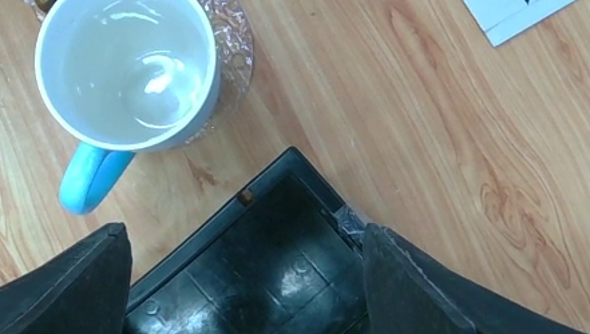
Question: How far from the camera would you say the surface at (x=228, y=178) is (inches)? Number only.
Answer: 14.2

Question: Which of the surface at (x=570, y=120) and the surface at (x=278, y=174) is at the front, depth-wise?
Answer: surface at (x=278, y=174)

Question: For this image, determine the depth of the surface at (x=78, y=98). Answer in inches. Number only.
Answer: 10.6

